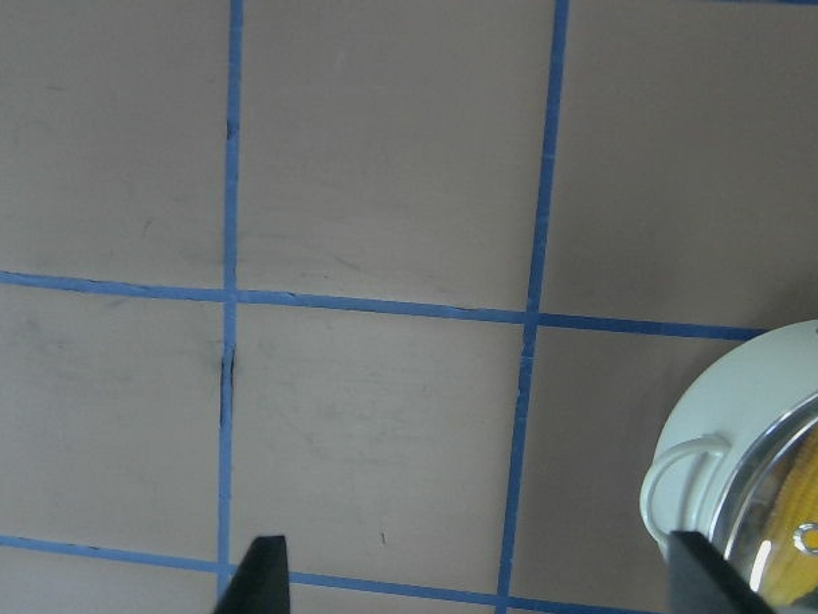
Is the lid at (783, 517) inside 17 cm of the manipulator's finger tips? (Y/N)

N

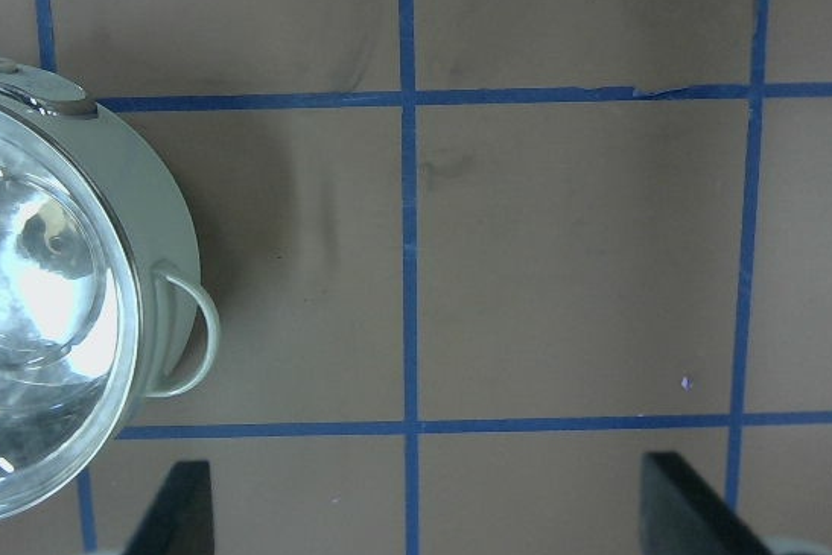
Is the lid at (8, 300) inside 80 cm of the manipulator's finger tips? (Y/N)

Y

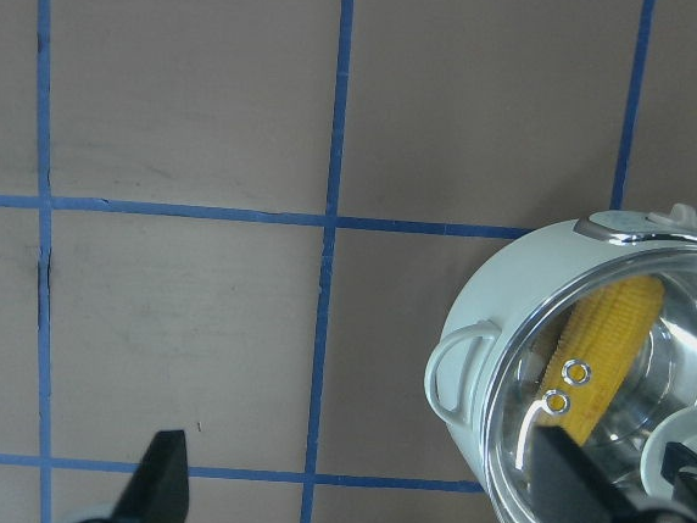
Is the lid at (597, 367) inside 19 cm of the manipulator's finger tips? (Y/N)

N

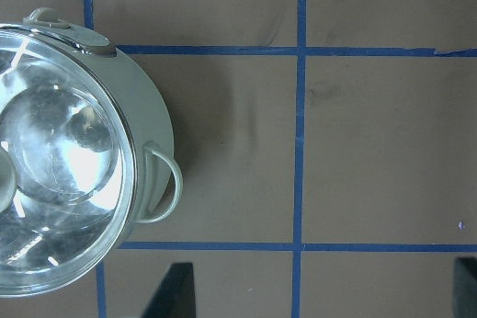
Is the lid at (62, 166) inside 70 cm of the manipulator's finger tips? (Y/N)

Y

